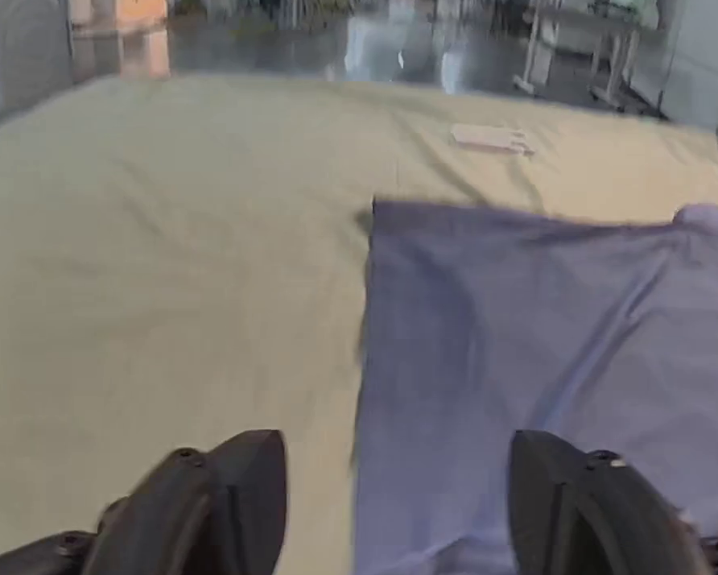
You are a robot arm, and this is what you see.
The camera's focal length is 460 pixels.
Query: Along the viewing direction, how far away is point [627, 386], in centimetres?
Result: It's roughly 32.5 centimetres from the lens.
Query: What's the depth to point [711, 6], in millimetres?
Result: That's 2208 millimetres.
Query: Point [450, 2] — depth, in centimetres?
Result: Roughly 557.1 centimetres from the viewpoint.
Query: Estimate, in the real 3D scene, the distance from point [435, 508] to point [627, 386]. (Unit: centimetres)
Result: The distance is about 19.4 centimetres.
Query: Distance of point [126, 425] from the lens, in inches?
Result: 11.0 inches from the camera.
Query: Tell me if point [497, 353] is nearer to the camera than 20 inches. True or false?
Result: true
